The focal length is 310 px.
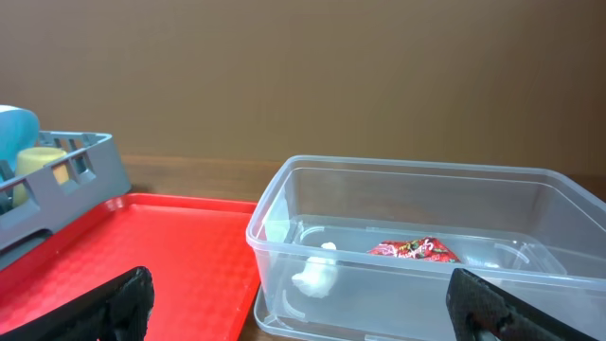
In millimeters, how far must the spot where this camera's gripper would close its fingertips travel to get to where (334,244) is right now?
315

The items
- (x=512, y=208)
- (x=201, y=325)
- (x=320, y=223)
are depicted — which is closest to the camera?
(x=201, y=325)

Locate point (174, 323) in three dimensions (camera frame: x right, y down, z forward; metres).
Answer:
(-0.122, 0.150, 0.297)

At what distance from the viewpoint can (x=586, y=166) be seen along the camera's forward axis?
51.9 centimetres

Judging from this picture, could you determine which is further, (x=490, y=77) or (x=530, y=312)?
(x=490, y=77)

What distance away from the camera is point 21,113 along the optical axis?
41.3 centimetres

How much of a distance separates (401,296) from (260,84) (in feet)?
1.480

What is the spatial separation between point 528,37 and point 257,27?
43.0 centimetres

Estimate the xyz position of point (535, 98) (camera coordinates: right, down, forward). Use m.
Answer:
(0.381, -0.114, 0.492)

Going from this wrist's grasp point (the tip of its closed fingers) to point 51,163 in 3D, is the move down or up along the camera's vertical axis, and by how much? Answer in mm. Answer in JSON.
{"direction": "up", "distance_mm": 43}

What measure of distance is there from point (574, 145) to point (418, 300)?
474mm

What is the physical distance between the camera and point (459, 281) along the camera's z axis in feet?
0.290

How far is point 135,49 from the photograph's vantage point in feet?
1.967

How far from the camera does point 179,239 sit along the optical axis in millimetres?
417

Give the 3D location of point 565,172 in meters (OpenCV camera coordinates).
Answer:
(0.465, 0.006, 0.532)

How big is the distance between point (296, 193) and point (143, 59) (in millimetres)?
443

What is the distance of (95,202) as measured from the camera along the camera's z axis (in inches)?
18.71

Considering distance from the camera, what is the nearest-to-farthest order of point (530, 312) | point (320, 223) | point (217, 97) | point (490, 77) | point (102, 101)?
point (530, 312) → point (320, 223) → point (490, 77) → point (217, 97) → point (102, 101)

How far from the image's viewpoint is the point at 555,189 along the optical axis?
0.336 metres

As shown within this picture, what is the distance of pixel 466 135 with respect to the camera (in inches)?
21.27

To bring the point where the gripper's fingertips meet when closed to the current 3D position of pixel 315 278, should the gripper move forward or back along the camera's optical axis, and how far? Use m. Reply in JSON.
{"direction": "forward", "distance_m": 0.162}

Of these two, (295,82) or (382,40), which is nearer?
(382,40)

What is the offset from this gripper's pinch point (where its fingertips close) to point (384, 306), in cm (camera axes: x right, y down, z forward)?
(7.2, 8.1, 16.3)

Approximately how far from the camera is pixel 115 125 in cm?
68.9

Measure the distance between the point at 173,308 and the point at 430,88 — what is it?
49.4 cm

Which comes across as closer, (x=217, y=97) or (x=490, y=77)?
(x=490, y=77)

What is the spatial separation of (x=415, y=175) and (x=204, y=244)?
28.2 centimetres
